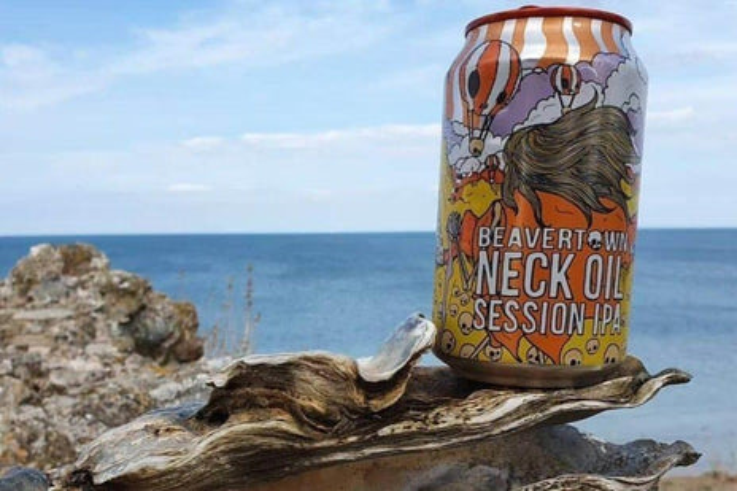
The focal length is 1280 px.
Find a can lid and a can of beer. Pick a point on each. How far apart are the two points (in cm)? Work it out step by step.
Can lid: pixel (550, 15), depth: about 40.1 cm
Can of beer: pixel (539, 197), depth: about 39.7 cm
Gap in the image plane: about 5.8 cm
Depth gap = 40.1 - 39.7 = 0.4 cm
Straight-line distance = sqrt(gap in the image plane^2 + depth gap^2) = sqrt(5.8^2 + 0.4^2) = 5.8 cm
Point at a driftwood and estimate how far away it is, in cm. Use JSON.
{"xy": [367, 426], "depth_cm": 38.9}
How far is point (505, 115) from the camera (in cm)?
39.7
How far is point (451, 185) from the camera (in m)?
0.415
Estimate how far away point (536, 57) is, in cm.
39.4
